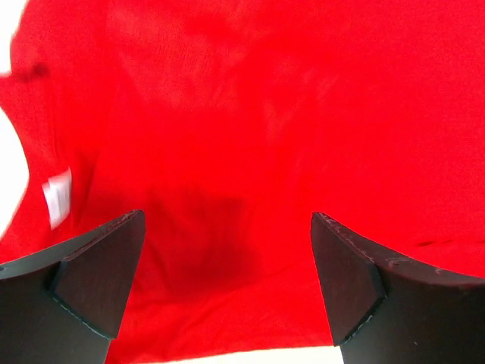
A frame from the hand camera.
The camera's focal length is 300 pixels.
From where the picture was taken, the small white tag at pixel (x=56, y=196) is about 19.5 cm away.
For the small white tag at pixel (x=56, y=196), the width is 1.6 cm.
